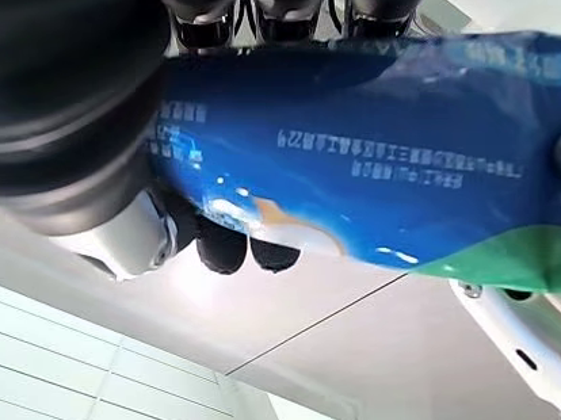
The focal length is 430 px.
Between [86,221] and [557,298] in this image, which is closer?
[86,221]

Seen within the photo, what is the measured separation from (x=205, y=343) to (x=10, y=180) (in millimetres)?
1138

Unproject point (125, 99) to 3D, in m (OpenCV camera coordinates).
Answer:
(-0.025, -0.018, 0.067)

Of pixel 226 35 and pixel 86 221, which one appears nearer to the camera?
pixel 86 221

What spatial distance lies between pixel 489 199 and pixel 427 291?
855mm

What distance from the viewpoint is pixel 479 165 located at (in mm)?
91

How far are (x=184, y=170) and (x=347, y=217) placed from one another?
0.124 ft

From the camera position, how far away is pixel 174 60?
101 mm

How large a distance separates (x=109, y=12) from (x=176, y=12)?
4.4 cm

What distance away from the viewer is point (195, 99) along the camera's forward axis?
0.095 metres

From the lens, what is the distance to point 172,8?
9.2cm

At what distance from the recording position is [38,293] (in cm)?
103.9

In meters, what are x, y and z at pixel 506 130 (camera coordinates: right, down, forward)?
(0.045, -0.016, 0.090)

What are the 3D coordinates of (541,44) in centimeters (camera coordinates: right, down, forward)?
(5.4, -3.5, 9.5)

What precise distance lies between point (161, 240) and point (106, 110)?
4.7cm

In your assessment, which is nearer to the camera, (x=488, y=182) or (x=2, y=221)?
(x=488, y=182)

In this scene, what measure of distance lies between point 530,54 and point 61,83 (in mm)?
89

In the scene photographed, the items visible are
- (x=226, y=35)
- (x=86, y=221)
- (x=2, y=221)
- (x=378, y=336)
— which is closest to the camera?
(x=86, y=221)

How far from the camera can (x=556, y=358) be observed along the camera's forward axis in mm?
134

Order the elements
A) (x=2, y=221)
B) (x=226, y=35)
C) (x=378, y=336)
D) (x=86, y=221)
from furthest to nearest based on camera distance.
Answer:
1. (x=378, y=336)
2. (x=2, y=221)
3. (x=226, y=35)
4. (x=86, y=221)

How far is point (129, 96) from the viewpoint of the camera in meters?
0.067

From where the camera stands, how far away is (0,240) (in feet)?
2.934

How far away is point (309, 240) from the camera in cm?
10.3
